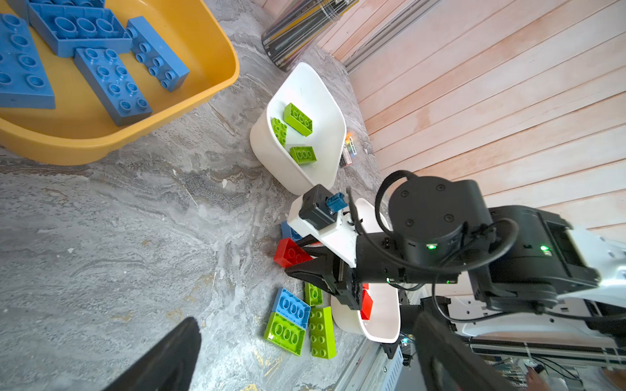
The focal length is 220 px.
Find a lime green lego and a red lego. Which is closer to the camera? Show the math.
Lime green lego: at (294, 117), depth ≈ 43.1 cm
Red lego: at (290, 255), depth ≈ 30.2 cm
Depths: 30.2 < 43.1
Closer to the camera: red lego
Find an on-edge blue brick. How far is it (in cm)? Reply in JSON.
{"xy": [101, 67], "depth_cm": 20.9}
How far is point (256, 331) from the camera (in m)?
0.281
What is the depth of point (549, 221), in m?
0.212
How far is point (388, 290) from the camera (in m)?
0.476
